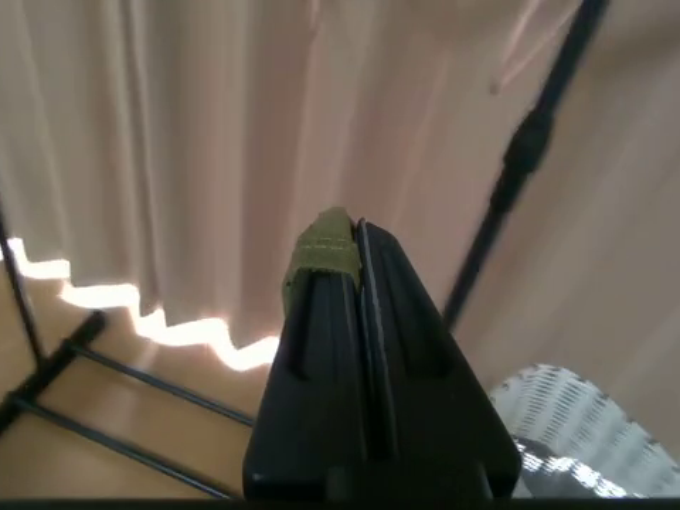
### What's the depth to the surface at column 616, row 114? (in m) Tell me briefly.
I'd estimate 0.649 metres.

### In three-dimensional space, how far apart are the surface at column 200, row 98 and the surface at column 114, row 208? (in m) Tell me briefly.
I get 0.342 metres.

### How far off is the surface at column 114, row 208 from whoever took this picture? (in m) Tell me briefly.
The depth is 0.922 metres.

### Compute the depth of the surface at column 200, row 98 in camera coordinates. (in m) Tell me briefly.
Estimated at 0.739 metres.

### Give the depth of the surface at column 57, row 282 relative to the camera. (in m) Tell me briefly.
The depth is 1.111 metres.

### What is the distance between the camera and the surface at column 237, row 325? (in m) Tell me briefly.
Close to 1.031 metres.

### What is the Euclidean distance between the surface at column 57, row 282 and the surface at column 237, row 325? (in m) Tell me briefly.
Roughly 0.493 metres.

### Guess how far the surface at column 200, row 302 is from the lens. (in m) Tell me briefly.
About 1.051 metres from the camera.

